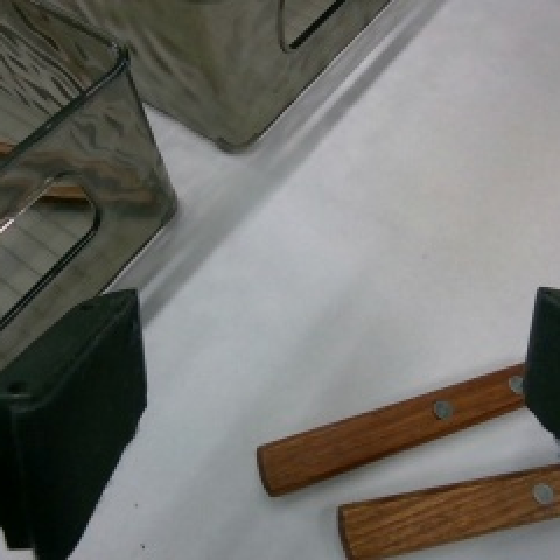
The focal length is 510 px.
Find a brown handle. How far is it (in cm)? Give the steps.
Position in the image: (318, 453)
Edge pixels: (262, 473), (512, 390)
Apparent size = sqrt((512 - 262)**2 + (473 - 390)**2) = 263 px
Real size ~ 8.5 cm
Depth = focal length * real size / apparent size = 510 * 8.5 / 263 = 16.5 cm
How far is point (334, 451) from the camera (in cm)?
15.9
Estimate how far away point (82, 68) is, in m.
0.173
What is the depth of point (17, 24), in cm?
17.6
